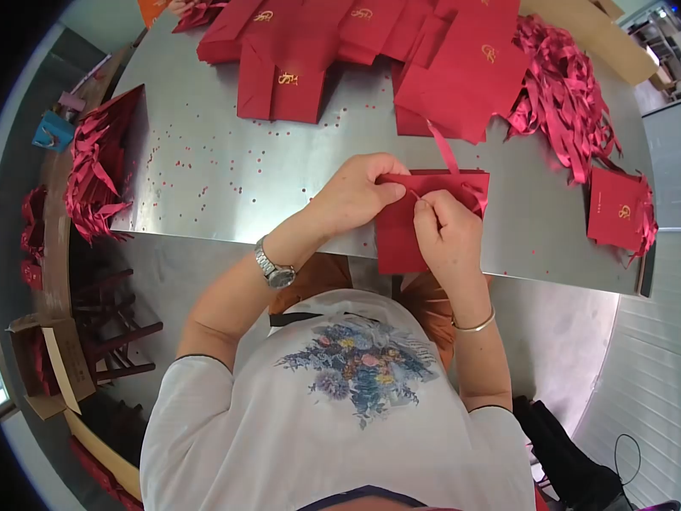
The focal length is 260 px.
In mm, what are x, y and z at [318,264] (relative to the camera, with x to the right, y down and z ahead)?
(-42, 16, 502)

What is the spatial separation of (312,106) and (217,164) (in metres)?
0.17

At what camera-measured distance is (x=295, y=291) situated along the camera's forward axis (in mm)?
494

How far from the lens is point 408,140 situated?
365 mm

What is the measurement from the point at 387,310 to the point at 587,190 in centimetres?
45.9

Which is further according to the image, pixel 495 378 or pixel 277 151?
pixel 277 151

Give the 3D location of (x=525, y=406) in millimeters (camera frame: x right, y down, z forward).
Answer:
(983, 816, 965)

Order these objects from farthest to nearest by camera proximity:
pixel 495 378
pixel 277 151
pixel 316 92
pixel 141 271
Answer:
pixel 141 271 > pixel 277 151 > pixel 316 92 > pixel 495 378

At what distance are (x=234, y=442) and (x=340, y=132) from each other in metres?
0.39

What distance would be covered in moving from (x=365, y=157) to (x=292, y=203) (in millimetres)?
145

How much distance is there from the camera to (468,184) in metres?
0.27

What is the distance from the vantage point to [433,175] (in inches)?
10.64

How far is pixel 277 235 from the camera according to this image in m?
0.26

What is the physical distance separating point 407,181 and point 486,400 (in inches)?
11.96

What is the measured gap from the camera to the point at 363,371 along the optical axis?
0.26 metres

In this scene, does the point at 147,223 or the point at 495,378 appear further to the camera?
the point at 147,223

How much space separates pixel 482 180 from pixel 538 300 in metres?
1.18

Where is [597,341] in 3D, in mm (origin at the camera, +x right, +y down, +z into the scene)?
(1759, 580, 1052)

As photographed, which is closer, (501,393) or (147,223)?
(501,393)

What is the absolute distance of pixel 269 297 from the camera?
0.912 feet

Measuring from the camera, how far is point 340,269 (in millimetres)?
532

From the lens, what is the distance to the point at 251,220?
1.190ft

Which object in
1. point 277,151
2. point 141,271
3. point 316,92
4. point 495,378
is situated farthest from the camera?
point 141,271
